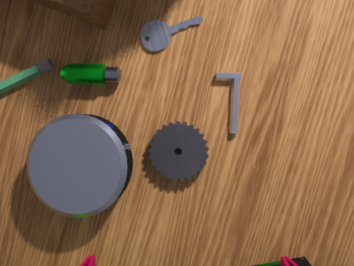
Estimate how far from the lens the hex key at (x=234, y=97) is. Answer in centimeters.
31.9 centimeters
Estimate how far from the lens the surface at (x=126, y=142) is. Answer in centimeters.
31.9 centimeters
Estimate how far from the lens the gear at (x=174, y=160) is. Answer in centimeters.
31.9 centimeters
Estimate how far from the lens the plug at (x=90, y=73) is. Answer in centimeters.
31.3 centimeters
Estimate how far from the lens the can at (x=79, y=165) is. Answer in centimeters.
29.9 centimeters
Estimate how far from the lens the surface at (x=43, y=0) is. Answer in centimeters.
29.6 centimeters
